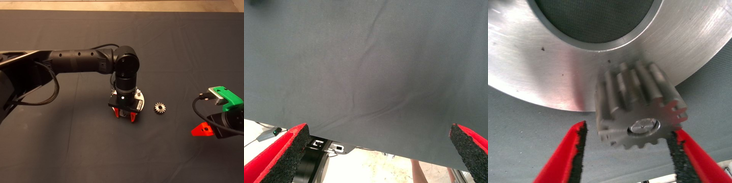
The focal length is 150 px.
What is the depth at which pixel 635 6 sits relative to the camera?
0.061 meters

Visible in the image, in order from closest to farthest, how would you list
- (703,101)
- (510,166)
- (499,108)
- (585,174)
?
(499,108) → (703,101) → (510,166) → (585,174)

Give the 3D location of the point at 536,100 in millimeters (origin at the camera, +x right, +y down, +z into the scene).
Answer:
(-41, 4, 80)

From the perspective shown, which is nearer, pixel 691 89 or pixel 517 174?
pixel 691 89

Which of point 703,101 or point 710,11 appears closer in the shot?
point 710,11

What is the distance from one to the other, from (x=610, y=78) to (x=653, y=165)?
0.175 metres

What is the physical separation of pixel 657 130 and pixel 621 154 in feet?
0.330

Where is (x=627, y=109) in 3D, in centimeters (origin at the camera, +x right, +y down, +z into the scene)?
(0.7, 0.7, 6.5)

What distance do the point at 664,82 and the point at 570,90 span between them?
0.048 metres

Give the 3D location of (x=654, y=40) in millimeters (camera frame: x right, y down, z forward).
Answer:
(18, -24, 66)

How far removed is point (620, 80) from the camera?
0.073m

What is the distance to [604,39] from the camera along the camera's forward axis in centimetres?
6.8

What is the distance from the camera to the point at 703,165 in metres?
0.063

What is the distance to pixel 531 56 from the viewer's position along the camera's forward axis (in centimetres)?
6.3

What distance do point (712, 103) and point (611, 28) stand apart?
4.20 inches

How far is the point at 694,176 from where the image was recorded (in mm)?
64

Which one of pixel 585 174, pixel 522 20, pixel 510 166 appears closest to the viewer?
pixel 522 20

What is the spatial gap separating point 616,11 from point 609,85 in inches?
1.30

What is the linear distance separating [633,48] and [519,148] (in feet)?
0.416

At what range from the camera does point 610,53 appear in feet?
0.221

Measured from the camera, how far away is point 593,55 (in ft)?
0.220

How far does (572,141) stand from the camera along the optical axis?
0.077 metres

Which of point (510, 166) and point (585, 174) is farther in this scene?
point (585, 174)
